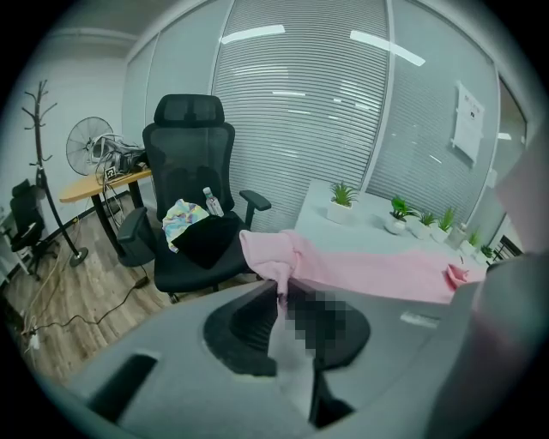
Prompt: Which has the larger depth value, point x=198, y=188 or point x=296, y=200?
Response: point x=296, y=200

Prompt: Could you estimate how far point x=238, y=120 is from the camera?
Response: 70.3 centimetres

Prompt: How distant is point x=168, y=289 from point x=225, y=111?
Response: 105.3 centimetres

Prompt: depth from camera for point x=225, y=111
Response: 68.9 centimetres

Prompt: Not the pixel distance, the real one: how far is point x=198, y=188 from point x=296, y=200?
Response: 61.3 centimetres

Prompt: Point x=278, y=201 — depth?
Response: 88.4 centimetres

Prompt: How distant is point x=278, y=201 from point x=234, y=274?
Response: 54.5 centimetres

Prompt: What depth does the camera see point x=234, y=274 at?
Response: 53.3 centimetres

